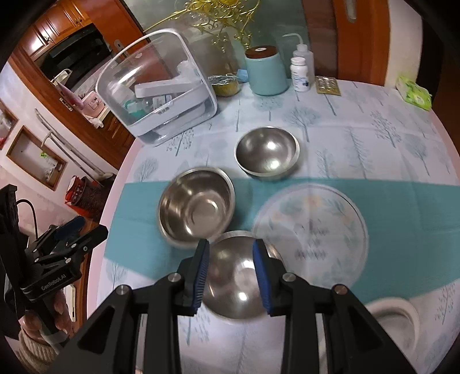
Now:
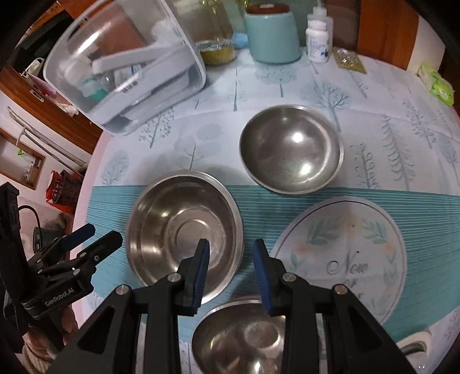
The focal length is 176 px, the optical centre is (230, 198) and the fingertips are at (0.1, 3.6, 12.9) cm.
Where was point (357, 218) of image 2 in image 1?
[318, 197]
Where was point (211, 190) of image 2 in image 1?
[219, 178]
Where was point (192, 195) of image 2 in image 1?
[206, 183]
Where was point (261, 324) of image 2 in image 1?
[246, 263]
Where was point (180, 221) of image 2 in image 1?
[196, 202]
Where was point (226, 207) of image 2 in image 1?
[227, 191]
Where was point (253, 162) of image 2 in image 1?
[244, 162]
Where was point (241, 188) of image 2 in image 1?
[238, 180]
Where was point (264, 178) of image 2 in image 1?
[251, 171]
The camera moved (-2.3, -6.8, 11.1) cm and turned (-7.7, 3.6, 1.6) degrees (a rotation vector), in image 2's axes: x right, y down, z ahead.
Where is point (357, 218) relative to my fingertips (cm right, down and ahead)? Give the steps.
Match in image 1: (318, 197)
Lens distortion: too large to triangulate
Estimated depth ≈ 17.5 cm
Right of the camera ≈ 15.6 cm
Down from the camera ≈ 2.5 cm
Offset = (right, down, depth) - fingertips = (15.6, 2.5, 17.5) - (0.1, 3.6, 12.9) = (15.5, -1.1, 4.6) cm
Would the fingertips close on that exact spot? no
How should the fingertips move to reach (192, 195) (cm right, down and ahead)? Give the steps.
Match in image 1: (206, 183)
Lens distortion: small
With the camera's turn undone = (206, 183) rotated by (7.7, -3.6, -1.6) degrees = (193, 159)
Disparity in y = 159 - 195 = -36 px
Pixels from centre = 159 - 198 = -39 px
Depth = (focal length · move down - pixels from centre · move ahead) / disparity = (176 · (-6.8) - (-39) · 11.1) / (-36) = (-1196.8 - (-432.9)) / (-36) = -763.9 / (-36) = 21.2 cm
Right of the camera = (x - centre x) · depth / focal length = (192 - 230) · 21.2 / 176 = -4.6 cm
Down from the camera = (y - centre y) · depth / focal length = (195 - 198) · 21.2 / 176 = -0.4 cm
Offset = (right, down, depth) - fingertips = (-4.6, -0.4, 21.2) - (0.1, 3.6, 12.9) = (-4.7, -4.0, 8.3) cm
Would the fingertips close on that exact spot? no
